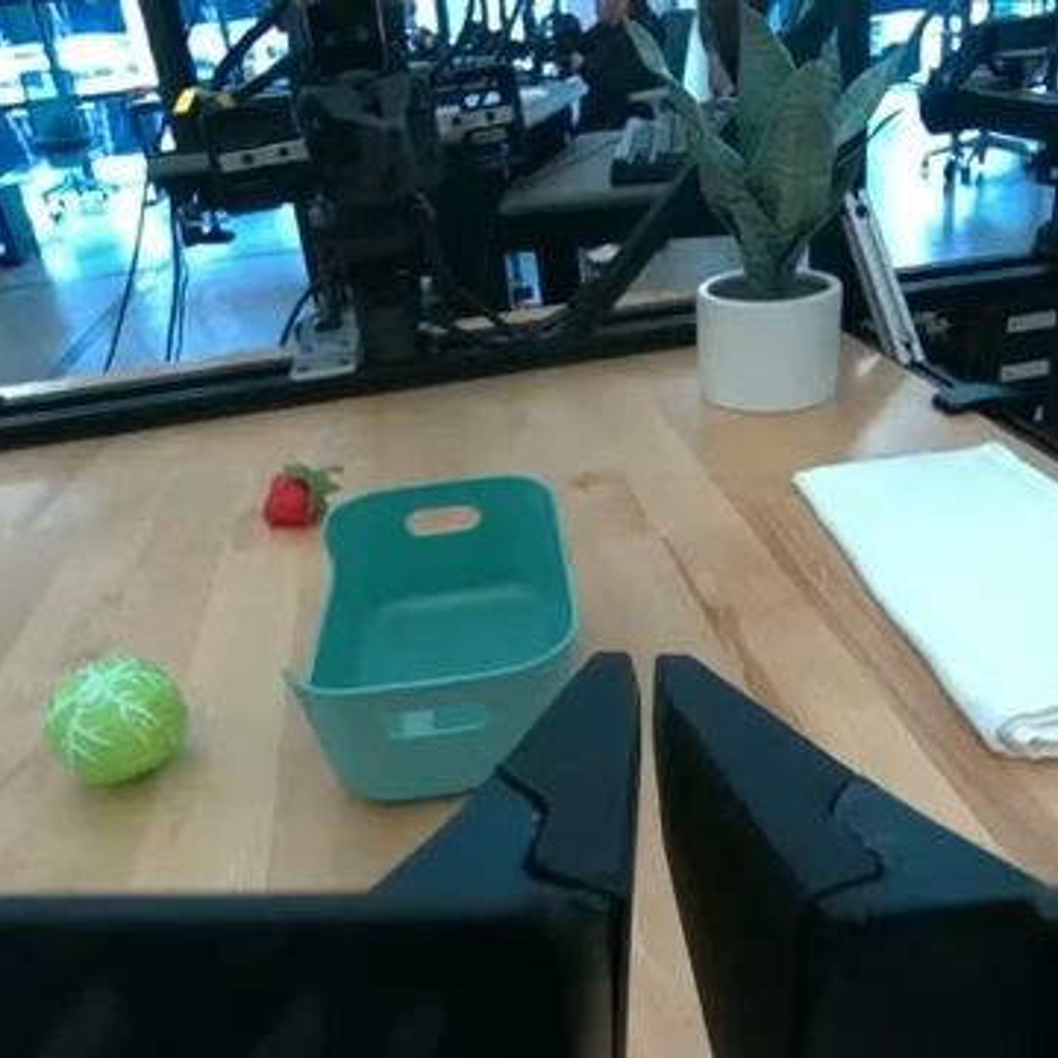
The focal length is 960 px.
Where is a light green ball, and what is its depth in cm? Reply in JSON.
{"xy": [116, 715], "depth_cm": 35.6}
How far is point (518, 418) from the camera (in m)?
0.68
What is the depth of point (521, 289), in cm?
120.0
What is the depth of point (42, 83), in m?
4.46
